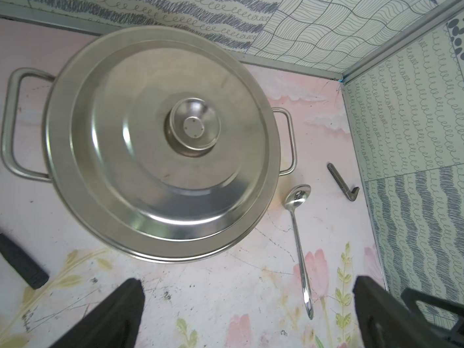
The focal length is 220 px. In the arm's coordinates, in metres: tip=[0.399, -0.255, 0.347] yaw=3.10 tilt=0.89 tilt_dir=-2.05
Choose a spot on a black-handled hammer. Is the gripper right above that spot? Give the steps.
Black-handled hammer: pixel (32, 273)
Spot straight below the gripper: (177, 262)
Offset right in the image ≈ -0.155 m
Offset up in the image ≈ -0.018 m
Image right, in the arm's axes = (cos(yaw), sin(yaw)) = (cos(3.10), sin(3.10)) = (-0.999, 0.042)
Image up, in the arm's axes = (-sin(yaw), cos(yaw)) = (-0.042, -0.999)
Move = offset right × image right + offset up × image up = -0.155 × (-0.999, 0.042) + (-0.018) × (-0.042, -0.999) = (0.156, 0.011) m
New position = tip + move = (0.399, -0.255) + (0.156, 0.011) = (0.555, -0.244) m
Distance to move = √(0.156² + 0.011²) = 0.156 m
Lined up (within 0.02 m)? 0.156 ≥ 0.02, so no
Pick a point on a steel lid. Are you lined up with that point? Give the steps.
Steel lid: pixel (161, 133)
Spot straight below the gripper: (177, 262)
Offset right in the image ≈ -0.032 m
Offset up in the image ≈ 0.122 m
Image right, in the arm's axes = (cos(yaw), sin(yaw)) = (cos(3.10), sin(3.10)) = (-0.999, 0.042)
Image up, in the arm's axes = (-sin(yaw), cos(yaw)) = (-0.042, -0.999)
Move = offset right × image right + offset up × image up = -0.032 × (-0.999, 0.042) + 0.122 × (-0.042, -0.999) = (0.027, -0.123) m
New position = tip + move = (0.399, -0.255) + (0.027, -0.123) = (0.426, -0.378) m
Distance to move = √(0.027² + (-0.123)²) = 0.126 m
Lined up (within 0.02 m)? 0.126 ≥ 0.02, so no
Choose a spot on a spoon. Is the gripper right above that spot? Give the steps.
Spoon: pixel (299, 193)
Spot straight below the gripper: (177, 262)
Offset right in the image ≈ 0.279 m
Offset up in the image ≈ 0.114 m
Image right, in the arm's axes = (cos(yaw), sin(yaw)) = (cos(3.10), sin(3.10)) = (-0.999, 0.042)
Image up, in the arm's axes = (-sin(yaw), cos(yaw)) = (-0.042, -0.999)
Move = offset right × image right + offset up × image up = 0.279 × (-0.999, 0.042) + 0.114 × (-0.042, -0.999) = (-0.284, -0.102) m
New position = tip + move = (0.399, -0.255) + (-0.284, -0.102) = (0.115, -0.357) m
Distance to move = √((-0.284)² + (-0.102)²) = 0.302 m
Lined up (within 0.02 m)? 0.302 ≥ 0.02, so no
